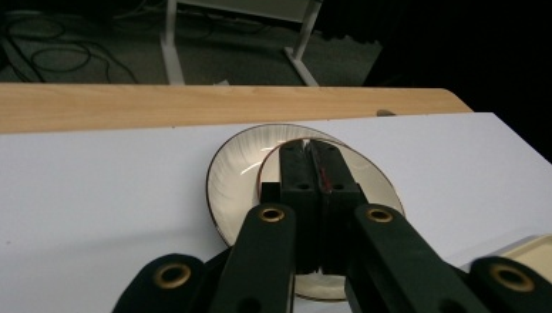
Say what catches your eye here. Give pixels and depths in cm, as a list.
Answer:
- plate (234, 174): 28.4 cm

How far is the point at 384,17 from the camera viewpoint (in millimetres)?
2344

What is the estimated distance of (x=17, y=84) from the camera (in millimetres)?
322

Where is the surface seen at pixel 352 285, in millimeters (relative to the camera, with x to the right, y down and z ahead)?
(19, 31, 76)

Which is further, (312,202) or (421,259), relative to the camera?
(312,202)

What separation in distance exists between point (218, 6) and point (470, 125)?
1367 millimetres

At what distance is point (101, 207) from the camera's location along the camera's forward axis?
241mm

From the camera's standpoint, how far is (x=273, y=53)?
6.186ft

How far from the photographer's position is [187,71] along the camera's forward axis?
149.9 cm

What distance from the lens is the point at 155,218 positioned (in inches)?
9.78

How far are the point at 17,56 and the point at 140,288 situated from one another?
1646 mm

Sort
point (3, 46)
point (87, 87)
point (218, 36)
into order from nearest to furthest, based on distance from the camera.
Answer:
point (87, 87), point (3, 46), point (218, 36)

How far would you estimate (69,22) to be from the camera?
1.491m

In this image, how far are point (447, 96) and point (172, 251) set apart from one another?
2.015 feet

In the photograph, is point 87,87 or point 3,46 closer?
point 87,87

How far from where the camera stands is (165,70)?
147.7cm

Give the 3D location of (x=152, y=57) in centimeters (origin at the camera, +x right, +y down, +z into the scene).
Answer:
(-60.7, -48.8, 151.2)

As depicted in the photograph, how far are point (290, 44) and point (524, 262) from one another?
74.92 inches
